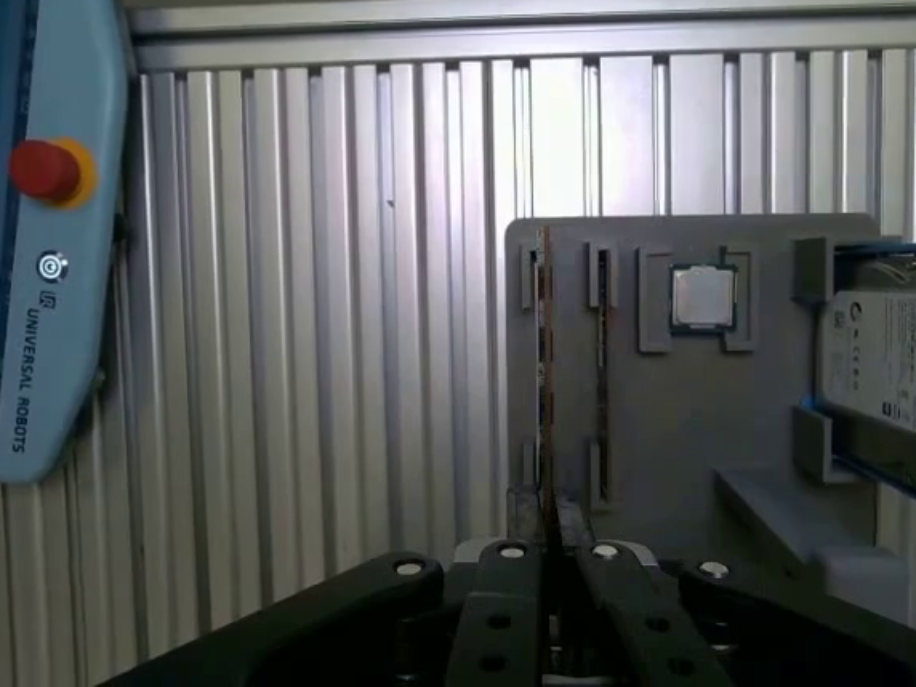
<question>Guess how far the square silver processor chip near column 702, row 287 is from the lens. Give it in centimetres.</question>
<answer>34.0</answer>
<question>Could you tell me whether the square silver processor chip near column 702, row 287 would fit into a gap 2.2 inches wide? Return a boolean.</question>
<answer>True</answer>
